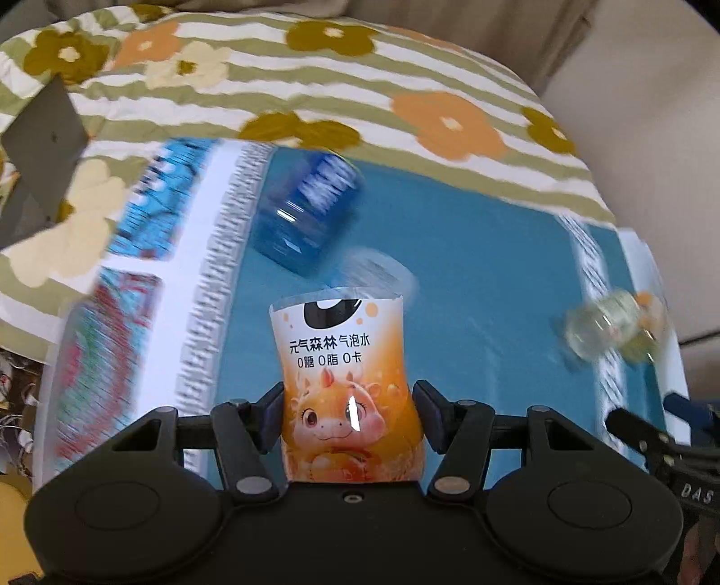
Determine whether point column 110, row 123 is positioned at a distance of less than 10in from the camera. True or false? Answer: false
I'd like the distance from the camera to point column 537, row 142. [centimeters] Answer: ~74.1cm
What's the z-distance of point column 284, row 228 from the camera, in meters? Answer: ~0.238m
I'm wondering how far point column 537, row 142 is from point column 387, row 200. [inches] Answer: ~28.6in
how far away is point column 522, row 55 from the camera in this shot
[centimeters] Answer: ~95.5cm
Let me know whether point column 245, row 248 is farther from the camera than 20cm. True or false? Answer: true
